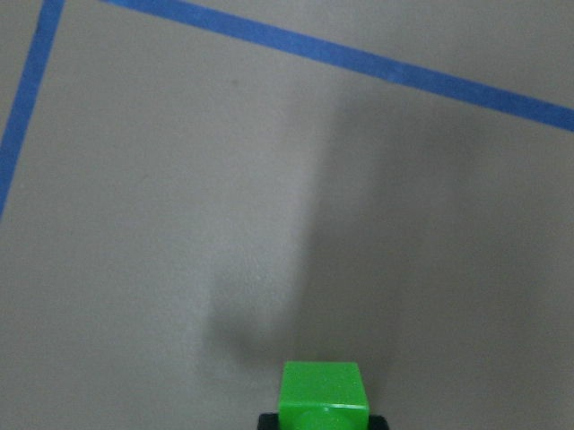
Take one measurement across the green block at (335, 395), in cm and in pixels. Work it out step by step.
Actual size ≈ 3.1 cm
Edge pixels: (280, 395), (366, 395)
Size in the image = 366 − 280 = 86 px
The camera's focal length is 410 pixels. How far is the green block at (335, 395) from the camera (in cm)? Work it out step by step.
Depth = focal length × actual size / size in the image = 410 × 3.1 / 86 = 14.8 cm
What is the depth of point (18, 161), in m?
0.19
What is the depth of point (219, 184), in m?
0.19
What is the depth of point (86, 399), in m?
0.19
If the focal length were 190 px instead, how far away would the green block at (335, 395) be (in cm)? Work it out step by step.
Depth = focal length × actual size / size in the image = 190 × 3.1 / 86 = 6.8 cm
